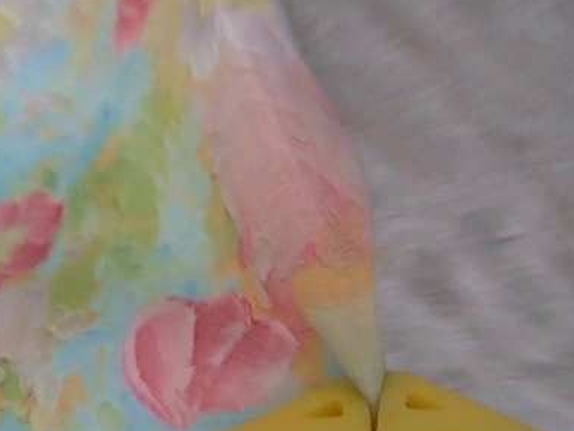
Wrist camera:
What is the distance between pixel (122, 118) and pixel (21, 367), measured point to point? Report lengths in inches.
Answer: 3.4 inches
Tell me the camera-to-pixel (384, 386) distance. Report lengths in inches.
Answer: 3.4 inches
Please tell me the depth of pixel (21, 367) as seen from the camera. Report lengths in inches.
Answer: 7.9 inches
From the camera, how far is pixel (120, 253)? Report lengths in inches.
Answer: 8.1 inches
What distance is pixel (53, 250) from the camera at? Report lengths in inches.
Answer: 8.4 inches
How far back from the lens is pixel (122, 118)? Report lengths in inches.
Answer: 8.4 inches
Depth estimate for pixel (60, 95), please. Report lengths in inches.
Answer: 8.9 inches
